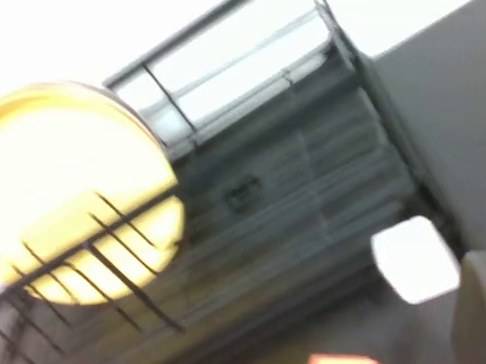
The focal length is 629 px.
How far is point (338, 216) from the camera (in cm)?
46.2
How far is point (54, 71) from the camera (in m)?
0.666
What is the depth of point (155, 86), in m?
0.695
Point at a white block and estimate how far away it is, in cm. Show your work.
Pixel: (416, 258)
Endpoints: (384, 277), (447, 245)
Apparent size = √((447 - 384)² + (277 - 245)²) = 71 px
Real size ≈ 4.4 cm
Distance from the camera = focal length · real size / apparent size = 629 · 4.4 / 71 = 39.0 cm
